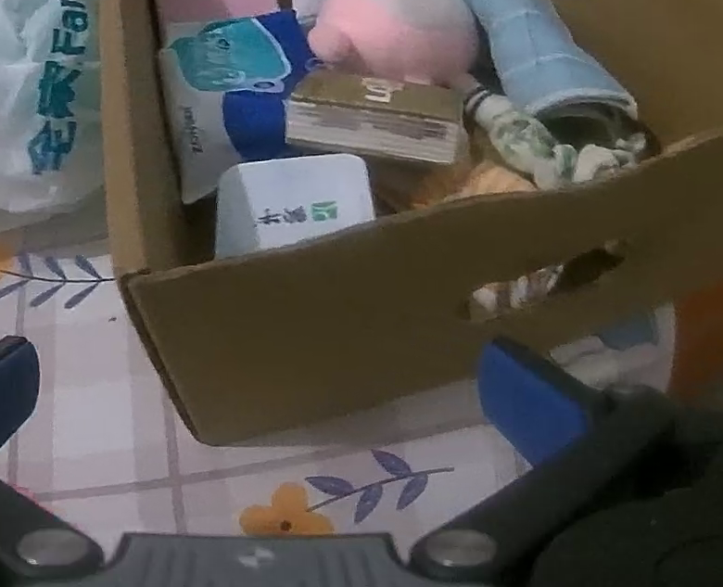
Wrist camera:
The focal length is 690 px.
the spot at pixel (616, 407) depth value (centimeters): 9
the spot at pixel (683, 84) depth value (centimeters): 32
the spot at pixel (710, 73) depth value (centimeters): 30
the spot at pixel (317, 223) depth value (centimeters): 27
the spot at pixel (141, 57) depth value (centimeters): 31
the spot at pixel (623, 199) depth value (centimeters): 22
